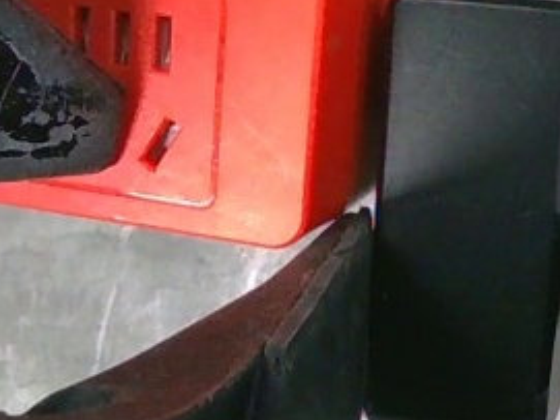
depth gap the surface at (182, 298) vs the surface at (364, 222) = 11cm
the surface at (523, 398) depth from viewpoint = 14cm
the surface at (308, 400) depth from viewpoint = 10cm
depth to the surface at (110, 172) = 14cm
